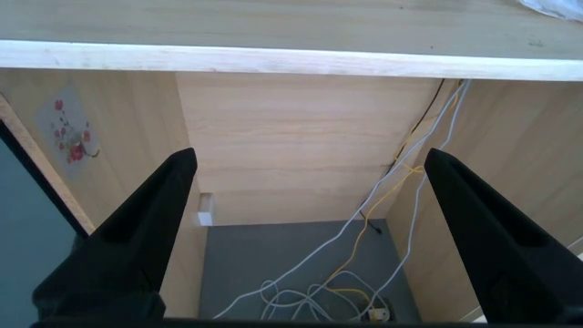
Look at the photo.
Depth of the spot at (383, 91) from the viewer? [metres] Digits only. 0.81
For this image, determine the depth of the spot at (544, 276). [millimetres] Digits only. 75
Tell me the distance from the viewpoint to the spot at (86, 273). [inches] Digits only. 3
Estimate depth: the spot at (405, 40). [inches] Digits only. 9
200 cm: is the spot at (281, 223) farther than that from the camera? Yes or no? No.
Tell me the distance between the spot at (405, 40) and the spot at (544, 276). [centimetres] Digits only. 19
